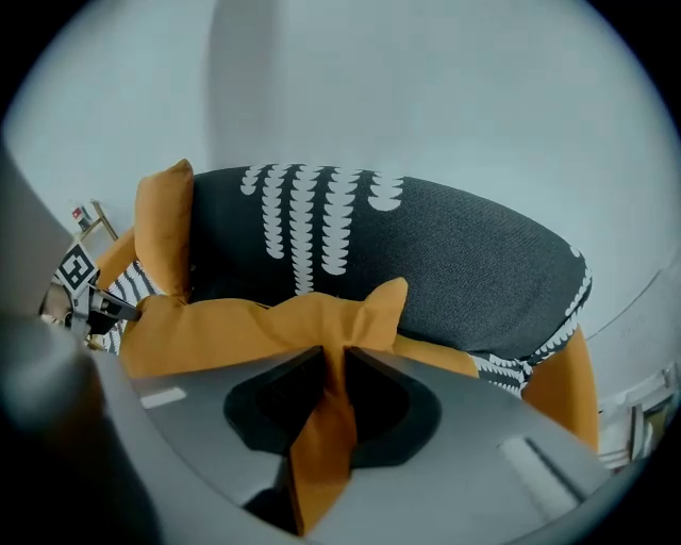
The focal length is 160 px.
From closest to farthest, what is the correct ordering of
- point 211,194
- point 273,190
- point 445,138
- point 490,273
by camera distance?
point 445,138 < point 490,273 < point 273,190 < point 211,194

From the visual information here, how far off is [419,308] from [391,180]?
215 millimetres

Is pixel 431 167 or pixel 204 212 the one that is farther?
pixel 204 212

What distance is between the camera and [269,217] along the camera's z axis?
0.944 feet

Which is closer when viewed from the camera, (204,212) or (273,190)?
(273,190)

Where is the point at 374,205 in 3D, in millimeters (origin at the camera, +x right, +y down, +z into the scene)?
(49, -91, 219)

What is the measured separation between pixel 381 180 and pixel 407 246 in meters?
0.10

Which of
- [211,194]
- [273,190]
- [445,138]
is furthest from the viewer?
[211,194]

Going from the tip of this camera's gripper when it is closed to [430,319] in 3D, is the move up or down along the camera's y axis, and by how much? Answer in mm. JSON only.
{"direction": "down", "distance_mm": 38}

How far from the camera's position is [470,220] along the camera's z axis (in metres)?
0.18

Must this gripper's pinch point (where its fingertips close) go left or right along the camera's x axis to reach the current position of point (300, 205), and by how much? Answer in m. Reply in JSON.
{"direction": "left", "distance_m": 0.058}

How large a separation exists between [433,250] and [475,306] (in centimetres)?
12.9

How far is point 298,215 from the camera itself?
0.868 ft

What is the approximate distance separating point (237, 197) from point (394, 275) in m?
0.35

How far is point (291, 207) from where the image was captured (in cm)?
26.3

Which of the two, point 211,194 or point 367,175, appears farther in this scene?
point 211,194

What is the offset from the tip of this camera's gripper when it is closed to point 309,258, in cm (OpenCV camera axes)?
(-5.0, -7.5, 19.2)

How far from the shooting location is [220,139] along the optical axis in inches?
10.79

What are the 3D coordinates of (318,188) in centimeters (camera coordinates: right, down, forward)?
(-3.3, -12.7, 23.7)

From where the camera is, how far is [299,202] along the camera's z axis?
0.25 m

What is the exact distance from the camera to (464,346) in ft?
0.86

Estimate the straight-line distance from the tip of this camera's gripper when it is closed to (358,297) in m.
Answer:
0.20

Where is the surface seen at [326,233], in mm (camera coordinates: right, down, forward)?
(-22, -60, 262)

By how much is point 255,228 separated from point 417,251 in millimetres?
310

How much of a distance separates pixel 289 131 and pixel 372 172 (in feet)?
0.57

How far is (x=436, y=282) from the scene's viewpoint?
232 mm

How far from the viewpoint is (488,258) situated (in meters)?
0.19
